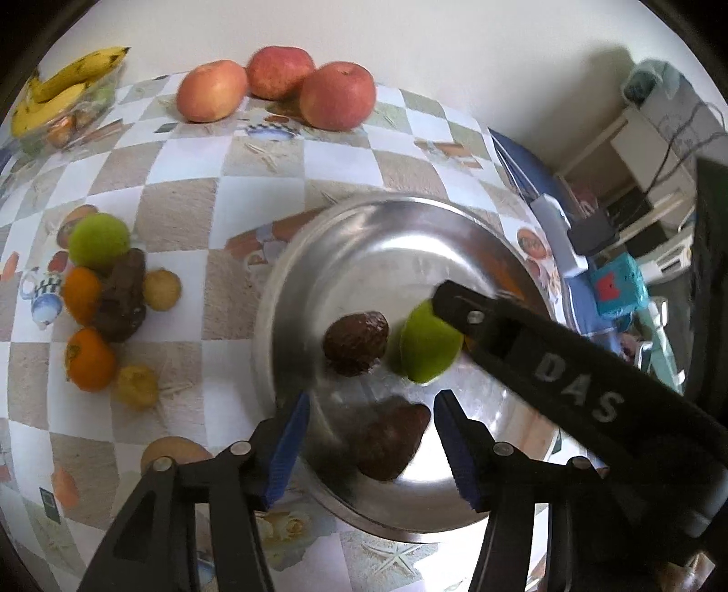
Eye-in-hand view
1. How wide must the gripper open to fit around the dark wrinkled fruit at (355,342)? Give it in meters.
approx. 0.034 metres
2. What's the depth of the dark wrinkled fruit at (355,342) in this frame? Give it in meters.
approx. 0.140 metres
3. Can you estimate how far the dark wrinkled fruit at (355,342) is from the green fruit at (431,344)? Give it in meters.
approx. 0.043 metres
